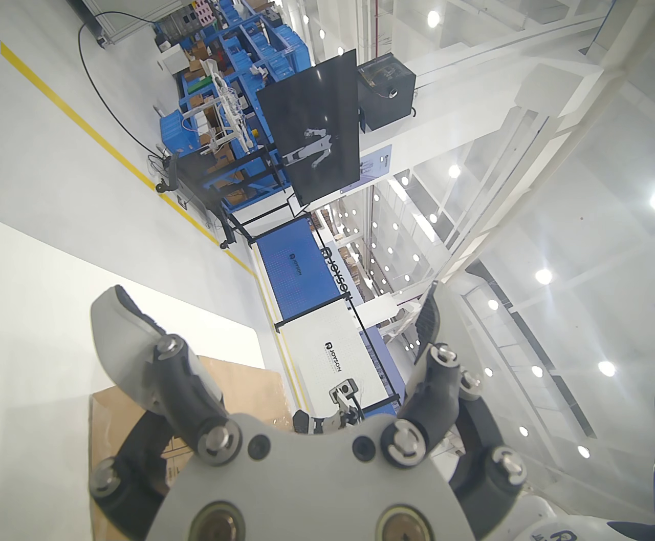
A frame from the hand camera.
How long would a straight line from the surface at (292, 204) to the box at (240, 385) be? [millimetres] Just about 3222 mm.
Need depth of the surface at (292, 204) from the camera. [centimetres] Roughly 337.2 cm from the viewpoint.
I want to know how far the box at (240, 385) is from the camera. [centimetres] Somewhere near 36.1 cm.
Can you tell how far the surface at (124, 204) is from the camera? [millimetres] Depth: 1468 mm.
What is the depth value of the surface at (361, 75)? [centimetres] It's roughly 312.2 cm from the lens.
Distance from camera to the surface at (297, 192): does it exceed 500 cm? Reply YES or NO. NO.
